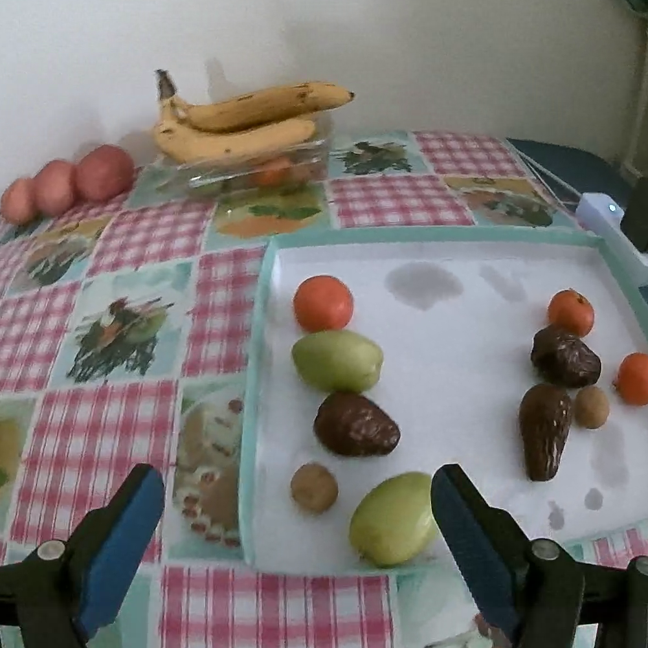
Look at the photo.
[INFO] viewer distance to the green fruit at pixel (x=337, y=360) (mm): 214
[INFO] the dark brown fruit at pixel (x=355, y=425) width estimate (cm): 4.4
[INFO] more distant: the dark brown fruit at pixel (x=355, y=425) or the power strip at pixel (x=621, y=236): power strip
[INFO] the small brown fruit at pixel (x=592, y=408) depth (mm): 188
